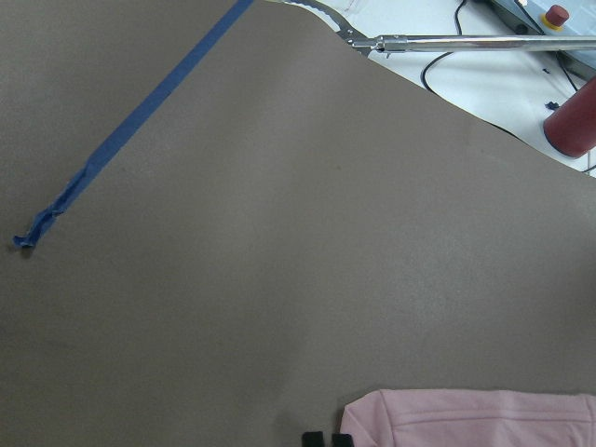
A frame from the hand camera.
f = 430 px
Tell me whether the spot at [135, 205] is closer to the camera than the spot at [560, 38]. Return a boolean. true
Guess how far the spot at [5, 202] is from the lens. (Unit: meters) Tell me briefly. About 0.214m from the camera.
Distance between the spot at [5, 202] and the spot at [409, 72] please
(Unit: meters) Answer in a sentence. It's about 0.451m.
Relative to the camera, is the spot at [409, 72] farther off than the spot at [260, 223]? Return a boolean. true
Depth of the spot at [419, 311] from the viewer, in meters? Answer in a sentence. The camera is 0.250m from the spot at [419, 311].
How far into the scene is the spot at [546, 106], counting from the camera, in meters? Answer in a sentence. It's roughly 0.569m from the lens.
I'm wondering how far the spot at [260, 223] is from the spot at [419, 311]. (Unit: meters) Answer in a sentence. I get 0.105m.
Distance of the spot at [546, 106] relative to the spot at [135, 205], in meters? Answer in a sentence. The distance is about 0.553m.
